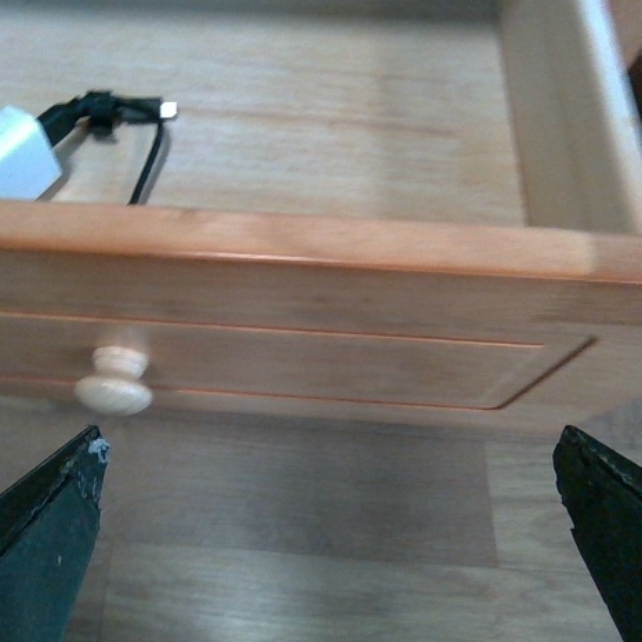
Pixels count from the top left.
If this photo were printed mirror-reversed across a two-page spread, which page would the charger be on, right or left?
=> right
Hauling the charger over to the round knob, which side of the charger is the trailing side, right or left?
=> left
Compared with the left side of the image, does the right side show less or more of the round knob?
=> less
